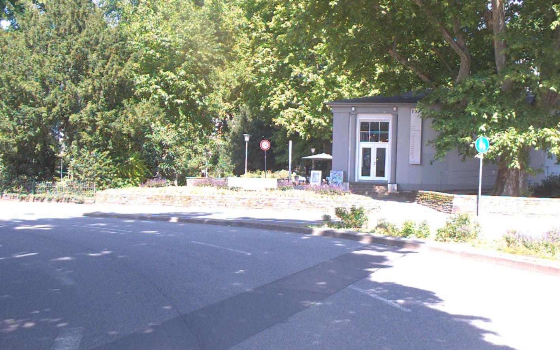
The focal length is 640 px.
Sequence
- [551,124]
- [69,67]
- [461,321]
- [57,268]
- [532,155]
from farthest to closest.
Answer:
[532,155]
[69,67]
[551,124]
[57,268]
[461,321]

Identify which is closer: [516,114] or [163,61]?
[516,114]

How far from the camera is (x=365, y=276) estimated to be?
408 inches

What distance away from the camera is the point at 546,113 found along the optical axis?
28.3 metres

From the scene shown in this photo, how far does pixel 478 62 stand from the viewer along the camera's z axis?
111 feet

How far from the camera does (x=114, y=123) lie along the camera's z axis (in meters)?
31.8

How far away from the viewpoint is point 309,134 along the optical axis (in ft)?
232

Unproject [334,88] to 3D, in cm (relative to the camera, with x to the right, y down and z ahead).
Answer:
(495, -752, 5836)

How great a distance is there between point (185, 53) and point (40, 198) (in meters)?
11.6

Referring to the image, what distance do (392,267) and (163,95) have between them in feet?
94.8

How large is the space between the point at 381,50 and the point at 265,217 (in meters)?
19.4

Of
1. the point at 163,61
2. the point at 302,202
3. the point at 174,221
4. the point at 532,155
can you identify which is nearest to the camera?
the point at 174,221

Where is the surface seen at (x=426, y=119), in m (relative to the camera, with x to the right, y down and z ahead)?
(8.55, -3.07, 36.80)

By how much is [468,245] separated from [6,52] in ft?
83.4

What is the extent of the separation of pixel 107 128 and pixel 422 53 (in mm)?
18272

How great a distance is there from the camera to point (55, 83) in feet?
108

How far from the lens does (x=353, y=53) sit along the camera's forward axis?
1419 inches

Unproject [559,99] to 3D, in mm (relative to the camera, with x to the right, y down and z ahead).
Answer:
(12940, -3314, 28804)

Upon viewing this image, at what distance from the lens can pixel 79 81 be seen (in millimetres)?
32915

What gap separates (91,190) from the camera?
3206 cm

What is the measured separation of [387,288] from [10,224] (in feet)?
47.9

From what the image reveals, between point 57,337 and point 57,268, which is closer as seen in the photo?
point 57,337

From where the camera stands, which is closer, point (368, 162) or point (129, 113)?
point (129, 113)
